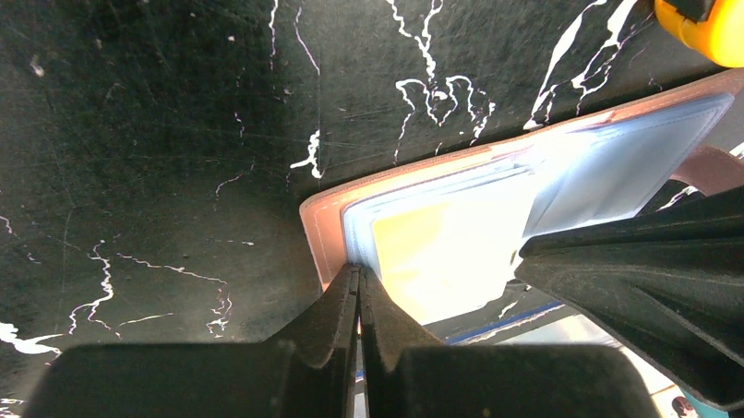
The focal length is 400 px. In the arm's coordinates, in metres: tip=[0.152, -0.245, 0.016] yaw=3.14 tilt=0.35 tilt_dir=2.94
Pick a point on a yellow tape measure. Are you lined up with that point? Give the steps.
Yellow tape measure: at (725, 37)
Going straight down, the gripper lands at: (353, 263)
Error right in the image ≈ 0.079 m
Error up in the image ≈ 0.086 m
Image right, in the arm's axes = (cos(yaw), sin(yaw)) = (cos(3.14), sin(3.14)) = (-1.000, 0.002)
Image up, in the arm's axes = (-sin(yaw), cos(yaw)) = (-0.002, -1.000)
Move = error right × image right + error up × image up = 0.079 × (-1.000, 0.002) + 0.086 × (-0.002, -1.000) = (-0.079, -0.086) m
New position = tip + move = (0.152, -0.245) + (-0.079, -0.086) = (0.073, -0.331) m
Length of the move = √((-0.079)² + (-0.086)²) = 0.117 m
Lined up (within 0.02 m)? 0.117 ≥ 0.02, so no
